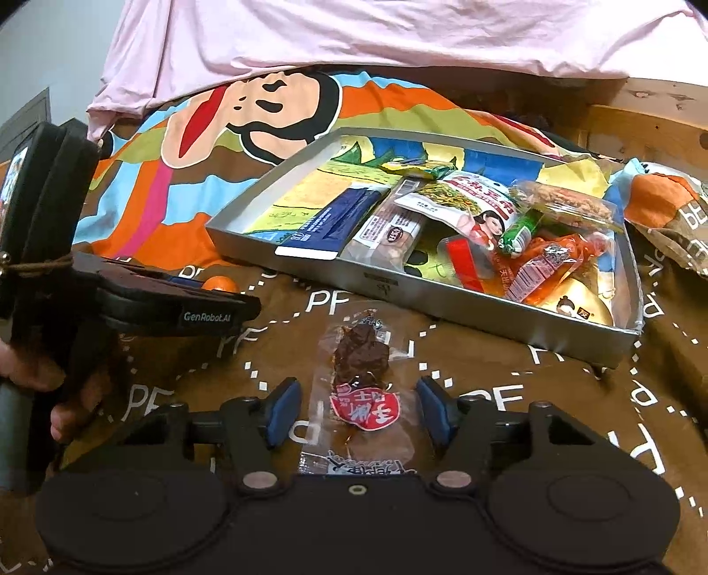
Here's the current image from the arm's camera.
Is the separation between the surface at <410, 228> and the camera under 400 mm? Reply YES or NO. YES.
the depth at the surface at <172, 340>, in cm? 20.1 cm.
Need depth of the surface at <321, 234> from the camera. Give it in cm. 24.2 cm.
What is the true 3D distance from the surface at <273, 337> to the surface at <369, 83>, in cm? 46.9 cm.
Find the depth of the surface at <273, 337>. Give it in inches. 7.9 in.
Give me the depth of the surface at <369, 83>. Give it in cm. 45.8 cm.
